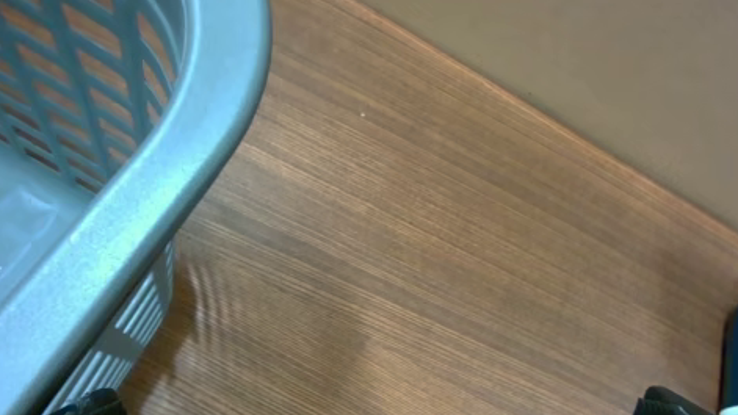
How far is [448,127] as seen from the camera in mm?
471

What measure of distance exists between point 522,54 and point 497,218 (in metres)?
0.15

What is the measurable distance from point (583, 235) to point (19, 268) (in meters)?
0.45

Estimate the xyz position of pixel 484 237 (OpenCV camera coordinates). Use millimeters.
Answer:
(100, 26, 438)

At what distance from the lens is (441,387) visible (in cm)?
38.1

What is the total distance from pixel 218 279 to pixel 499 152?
0.27 meters

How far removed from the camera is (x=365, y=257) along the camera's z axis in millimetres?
407

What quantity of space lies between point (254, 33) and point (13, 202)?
1.038 feet

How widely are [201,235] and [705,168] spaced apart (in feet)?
1.48

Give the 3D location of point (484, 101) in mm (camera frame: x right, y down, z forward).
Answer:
(111, -102, 491)

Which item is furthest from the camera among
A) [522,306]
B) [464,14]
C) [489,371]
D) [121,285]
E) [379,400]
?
[464,14]

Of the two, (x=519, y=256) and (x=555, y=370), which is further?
(x=519, y=256)

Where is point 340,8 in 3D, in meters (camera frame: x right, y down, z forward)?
(-0.026, -0.188, 0.494)

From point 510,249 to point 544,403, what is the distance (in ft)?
0.42

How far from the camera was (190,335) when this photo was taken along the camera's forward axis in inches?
14.02

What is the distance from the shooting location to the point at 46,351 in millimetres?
92

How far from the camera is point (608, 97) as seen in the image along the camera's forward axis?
1.491ft

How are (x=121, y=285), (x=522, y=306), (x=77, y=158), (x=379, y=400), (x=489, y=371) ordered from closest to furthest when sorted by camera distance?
(x=121, y=285), (x=77, y=158), (x=379, y=400), (x=489, y=371), (x=522, y=306)

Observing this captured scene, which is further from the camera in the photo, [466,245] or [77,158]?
[466,245]

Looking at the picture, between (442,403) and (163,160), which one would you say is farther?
(442,403)

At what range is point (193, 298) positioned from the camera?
36.6 centimetres

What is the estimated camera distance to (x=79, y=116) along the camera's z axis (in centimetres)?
26.3

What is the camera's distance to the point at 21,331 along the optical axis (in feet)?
0.30
